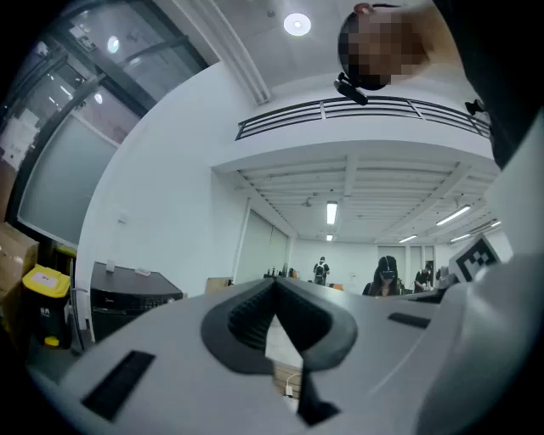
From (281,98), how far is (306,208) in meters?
2.759

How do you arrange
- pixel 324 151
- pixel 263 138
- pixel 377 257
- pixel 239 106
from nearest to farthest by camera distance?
pixel 324 151 < pixel 263 138 < pixel 239 106 < pixel 377 257

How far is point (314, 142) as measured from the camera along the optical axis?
1154 mm

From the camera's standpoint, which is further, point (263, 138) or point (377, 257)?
point (377, 257)

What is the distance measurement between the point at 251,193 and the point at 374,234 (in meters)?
4.637

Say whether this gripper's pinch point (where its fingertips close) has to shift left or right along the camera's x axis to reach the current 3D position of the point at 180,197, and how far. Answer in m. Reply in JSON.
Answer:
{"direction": "left", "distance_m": 1.155}

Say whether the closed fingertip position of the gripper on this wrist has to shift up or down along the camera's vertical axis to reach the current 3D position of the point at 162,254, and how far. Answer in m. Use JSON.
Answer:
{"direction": "down", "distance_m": 0.378}

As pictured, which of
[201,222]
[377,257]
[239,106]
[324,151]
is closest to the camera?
[324,151]

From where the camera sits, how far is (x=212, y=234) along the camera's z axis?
1856mm

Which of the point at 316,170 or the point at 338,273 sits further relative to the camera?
the point at 338,273

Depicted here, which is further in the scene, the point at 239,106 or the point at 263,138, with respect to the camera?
the point at 239,106

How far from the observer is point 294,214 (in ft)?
12.533

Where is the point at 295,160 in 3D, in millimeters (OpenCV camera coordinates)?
(252, -663, 1420)

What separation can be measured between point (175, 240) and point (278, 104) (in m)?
3.212

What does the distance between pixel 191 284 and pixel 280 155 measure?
2024 millimetres

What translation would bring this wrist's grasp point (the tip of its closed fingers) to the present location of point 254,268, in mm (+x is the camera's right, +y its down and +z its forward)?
(-518, 1312, 3111)

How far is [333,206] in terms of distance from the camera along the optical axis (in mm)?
2160

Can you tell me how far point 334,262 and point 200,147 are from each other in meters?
6.237

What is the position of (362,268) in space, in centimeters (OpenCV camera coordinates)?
(399.5, 233.5, 487.8)

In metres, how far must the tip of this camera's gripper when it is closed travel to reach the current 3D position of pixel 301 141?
1.424

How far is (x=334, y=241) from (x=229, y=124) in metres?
6.025

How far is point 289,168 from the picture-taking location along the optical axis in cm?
194.8

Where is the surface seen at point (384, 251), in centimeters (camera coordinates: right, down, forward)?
(521.8, 167.8, 481.9)

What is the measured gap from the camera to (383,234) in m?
3.881

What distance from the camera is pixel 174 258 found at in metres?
1.283

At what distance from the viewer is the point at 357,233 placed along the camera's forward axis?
429.8 centimetres

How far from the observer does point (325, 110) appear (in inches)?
57.60
